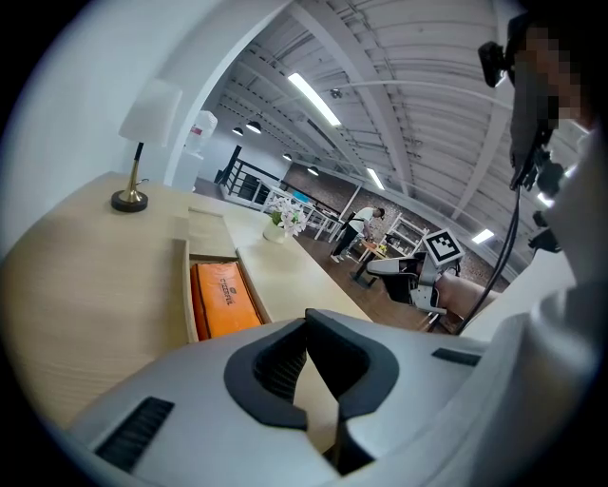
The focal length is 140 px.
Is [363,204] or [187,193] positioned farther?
[363,204]

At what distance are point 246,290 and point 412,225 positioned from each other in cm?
511.9

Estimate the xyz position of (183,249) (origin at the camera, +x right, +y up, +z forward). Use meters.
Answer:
(-0.320, -0.019, 0.308)

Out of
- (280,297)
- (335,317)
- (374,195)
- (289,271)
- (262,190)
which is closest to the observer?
(335,317)

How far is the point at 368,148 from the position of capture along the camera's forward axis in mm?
3223

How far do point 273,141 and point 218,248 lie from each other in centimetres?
597.5

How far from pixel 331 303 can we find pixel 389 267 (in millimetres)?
280

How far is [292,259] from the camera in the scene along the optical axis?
23.87 inches

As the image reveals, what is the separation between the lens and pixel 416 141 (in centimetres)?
197.3

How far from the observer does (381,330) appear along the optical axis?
0.069 meters

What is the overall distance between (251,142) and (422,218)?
6438mm

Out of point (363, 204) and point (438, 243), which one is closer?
point (438, 243)

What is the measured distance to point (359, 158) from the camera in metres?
3.977

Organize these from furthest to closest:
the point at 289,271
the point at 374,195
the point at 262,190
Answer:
1. the point at 374,195
2. the point at 262,190
3. the point at 289,271

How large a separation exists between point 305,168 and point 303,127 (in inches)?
65.52

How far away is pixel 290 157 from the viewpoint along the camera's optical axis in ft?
16.207

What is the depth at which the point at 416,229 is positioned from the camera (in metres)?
3.902

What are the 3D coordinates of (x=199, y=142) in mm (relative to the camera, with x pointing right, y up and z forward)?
(-1113, 1052, 1113)

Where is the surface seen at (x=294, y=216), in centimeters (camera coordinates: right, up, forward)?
(-5.3, 11.3, 61.0)

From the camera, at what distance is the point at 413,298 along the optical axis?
229 mm

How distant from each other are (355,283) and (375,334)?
9.851 feet

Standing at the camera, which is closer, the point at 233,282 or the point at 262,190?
the point at 233,282

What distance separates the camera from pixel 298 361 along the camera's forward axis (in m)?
0.090
